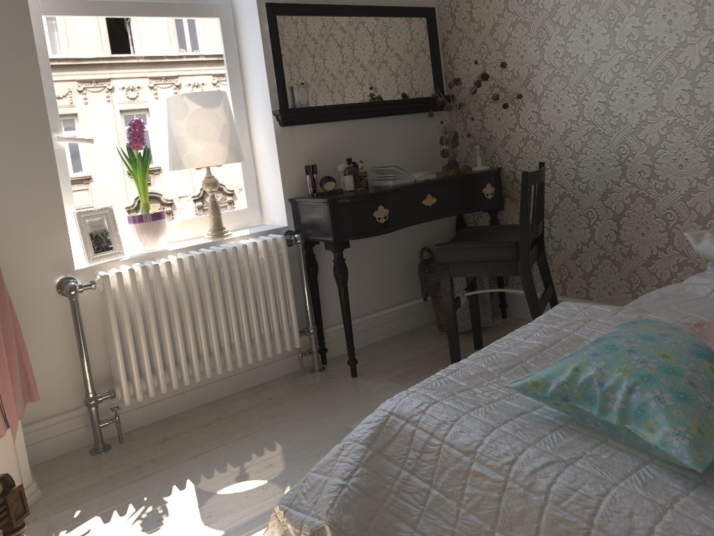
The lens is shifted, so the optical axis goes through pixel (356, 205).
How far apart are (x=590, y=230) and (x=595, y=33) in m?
0.90

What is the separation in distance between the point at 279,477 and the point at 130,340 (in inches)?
31.5

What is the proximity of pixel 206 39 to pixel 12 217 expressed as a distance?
1216 mm

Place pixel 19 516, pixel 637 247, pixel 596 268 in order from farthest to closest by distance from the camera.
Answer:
1. pixel 596 268
2. pixel 637 247
3. pixel 19 516

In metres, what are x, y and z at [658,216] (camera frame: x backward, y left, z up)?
(-2.61, -1.28, -0.05)

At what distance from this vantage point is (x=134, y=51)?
2765mm

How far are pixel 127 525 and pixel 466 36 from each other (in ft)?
8.87

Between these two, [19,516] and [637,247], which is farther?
[637,247]

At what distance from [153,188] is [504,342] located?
6.21ft

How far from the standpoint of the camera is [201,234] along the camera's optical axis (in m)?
2.97

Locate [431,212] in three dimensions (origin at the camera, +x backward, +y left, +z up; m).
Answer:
(-2.96, -0.36, -0.03)

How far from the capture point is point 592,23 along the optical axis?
271 cm

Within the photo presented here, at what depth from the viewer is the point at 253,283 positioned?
107 inches

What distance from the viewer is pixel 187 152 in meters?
2.63

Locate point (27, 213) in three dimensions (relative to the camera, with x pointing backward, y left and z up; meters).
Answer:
(-2.30, 1.23, -0.03)

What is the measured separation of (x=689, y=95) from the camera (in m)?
2.42

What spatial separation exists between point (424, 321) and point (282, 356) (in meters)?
0.88

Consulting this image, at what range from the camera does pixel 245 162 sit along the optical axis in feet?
10.1

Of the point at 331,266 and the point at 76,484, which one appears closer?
the point at 76,484

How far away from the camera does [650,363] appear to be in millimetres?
1011

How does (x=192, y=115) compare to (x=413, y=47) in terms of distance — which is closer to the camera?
(x=192, y=115)

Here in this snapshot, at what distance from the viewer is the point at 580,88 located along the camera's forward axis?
111 inches

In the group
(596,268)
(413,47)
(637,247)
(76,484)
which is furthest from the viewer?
(413,47)
